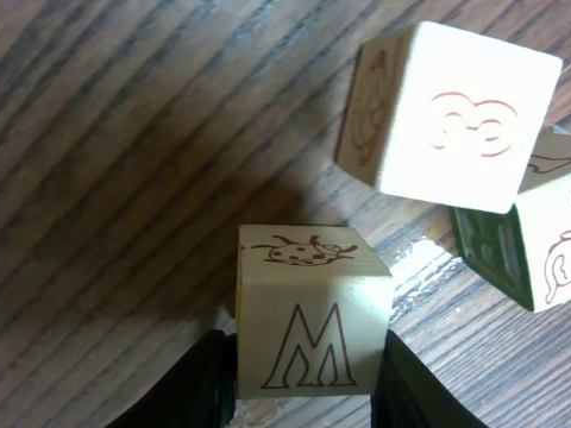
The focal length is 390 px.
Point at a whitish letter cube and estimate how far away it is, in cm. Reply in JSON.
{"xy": [314, 284], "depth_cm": 7.6}
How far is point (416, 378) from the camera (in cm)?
6.8
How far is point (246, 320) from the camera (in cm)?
7.6
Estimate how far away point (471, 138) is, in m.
0.071
